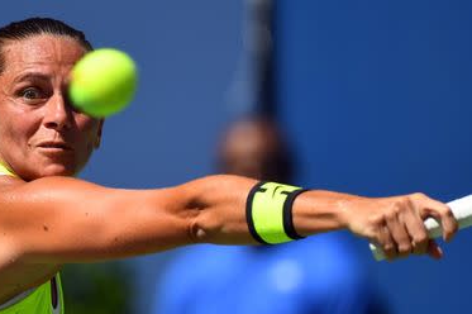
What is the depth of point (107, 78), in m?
7.395
